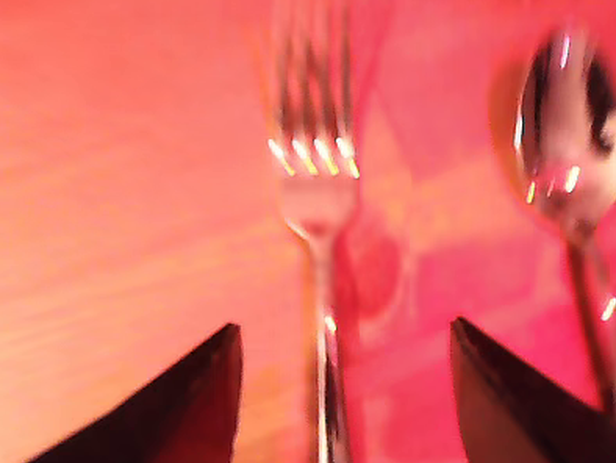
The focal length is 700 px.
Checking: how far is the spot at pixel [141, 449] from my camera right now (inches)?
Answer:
It's about 3.5 in away.
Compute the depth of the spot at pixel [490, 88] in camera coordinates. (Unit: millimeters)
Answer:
It's 247 mm away.
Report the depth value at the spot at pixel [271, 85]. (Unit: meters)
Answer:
Close to 0.242 m.
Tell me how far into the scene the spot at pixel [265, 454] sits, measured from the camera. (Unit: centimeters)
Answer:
The depth is 21.5 cm.
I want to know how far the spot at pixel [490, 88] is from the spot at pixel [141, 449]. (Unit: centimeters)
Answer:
Around 19.5 cm, point to point.
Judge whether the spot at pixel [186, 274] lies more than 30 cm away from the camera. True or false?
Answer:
False.
